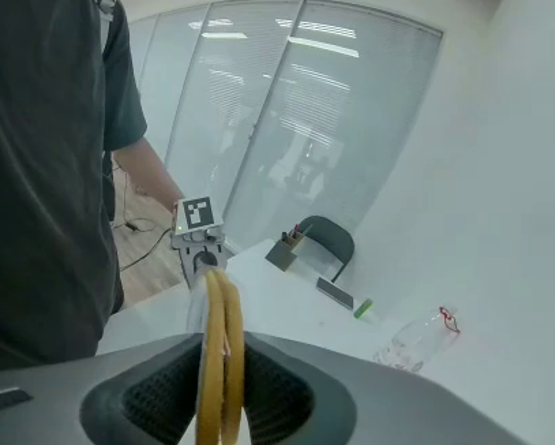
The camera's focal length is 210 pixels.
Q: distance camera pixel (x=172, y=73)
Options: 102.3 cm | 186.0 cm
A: 186.0 cm
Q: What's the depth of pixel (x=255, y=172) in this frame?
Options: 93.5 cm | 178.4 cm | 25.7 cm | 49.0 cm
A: 178.4 cm
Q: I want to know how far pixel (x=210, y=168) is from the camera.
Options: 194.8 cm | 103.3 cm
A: 194.8 cm
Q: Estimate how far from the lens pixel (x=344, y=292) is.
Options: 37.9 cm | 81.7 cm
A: 81.7 cm
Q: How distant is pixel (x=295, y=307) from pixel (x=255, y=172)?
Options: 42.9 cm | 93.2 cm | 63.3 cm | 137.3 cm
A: 137.3 cm
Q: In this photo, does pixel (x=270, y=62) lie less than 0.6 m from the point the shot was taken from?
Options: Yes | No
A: No
